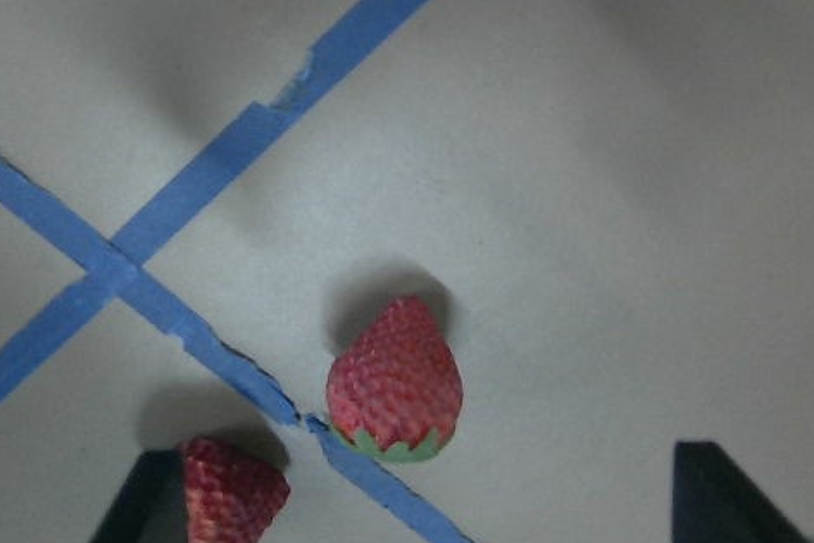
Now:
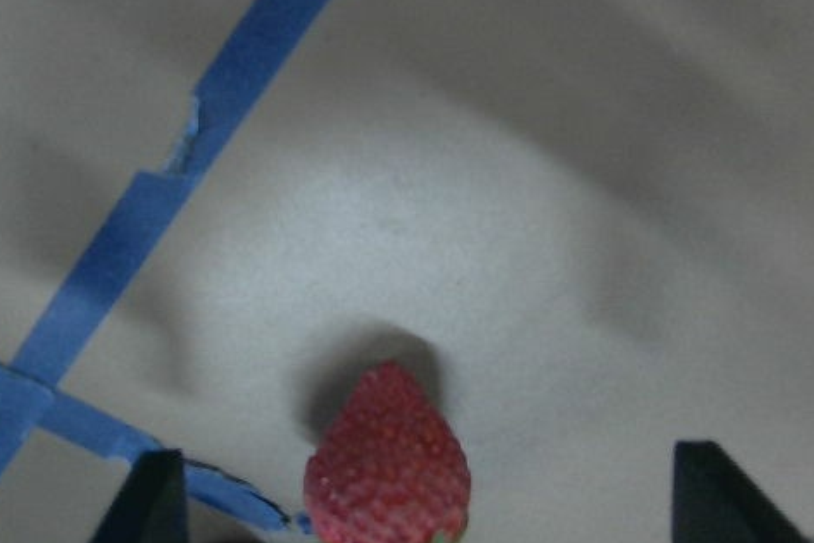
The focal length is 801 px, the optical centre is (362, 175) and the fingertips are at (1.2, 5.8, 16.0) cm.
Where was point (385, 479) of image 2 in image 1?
[399, 379]
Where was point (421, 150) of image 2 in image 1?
[475, 128]
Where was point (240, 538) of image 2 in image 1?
[256, 425]
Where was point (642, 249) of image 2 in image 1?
[639, 234]
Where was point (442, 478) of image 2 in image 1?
[443, 389]
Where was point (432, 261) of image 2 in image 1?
[462, 220]
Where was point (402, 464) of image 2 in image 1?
[414, 370]
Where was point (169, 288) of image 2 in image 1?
[252, 202]
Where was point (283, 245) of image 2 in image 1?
[349, 185]
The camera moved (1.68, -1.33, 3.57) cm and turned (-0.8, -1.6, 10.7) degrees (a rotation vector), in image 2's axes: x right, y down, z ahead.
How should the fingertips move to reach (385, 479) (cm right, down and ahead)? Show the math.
In image 1: (399, 379)
Lens distortion: small
Without the rotation = (399, 379) rotated by (0.8, 1.6, -10.7) degrees = (457, 355)
Parallax in y = 355 - 479 = -124 px
Pixels from centre = 355 - 175 = 180 px
Depth = (focal length * move down - pixels from centre * move ahead) / parallax = (801 * (-1.33) - 180 * 3.57) / (-124) = (-1065.33 - 642.6) / (-124) = -1707.93 / (-124) = 13.8 cm
Right of the camera = (x - centre x) * depth / focal length = (385 - 362) * 13.8 / 801 = 0.4 cm
Down from the camera = (y - centre y) * depth / focal length = (479 - 175) * 13.8 / 801 = 5.2 cm
Offset = (right, down, depth) - fingertips = (0.4, 5.2, 13.8) - (1.2, 5.8, 16.0) = (-0.8, -0.6, -2.2) cm
Between the fingers? yes
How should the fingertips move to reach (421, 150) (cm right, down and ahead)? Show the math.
In image 1: (475, 128)
Lens distortion: small
Without the rotation = (475, 128) rotated by (0.8, 1.6, -10.7) degrees = (486, 94)
Parallax in x = 486 - 421 = 65 px
Pixels from centre = 486 - 362 = 124 px
Depth = (focal length * move right - pixels from centre * move ahead) / parallax = (801 * 1.68 - 124 * 3.57) / 65 = (1345.68 - 442.68) / 65 = 903 / 65 = 13.9 cm
Right of the camera = (x - centre x) * depth / focal length = (421 - 362) * 13.9 / 801 = 1.0 cm
Down from the camera = (y - centre y) * depth / focal length = (150 - 175) * 13.9 / 801 = -0.4 cm
Offset = (right, down, depth) - fingertips = (1.0, -0.4, 13.9) - (1.2, 5.8, 16.0) = (-0.2, -6.2, -2.1) cm
Between the fingers? no
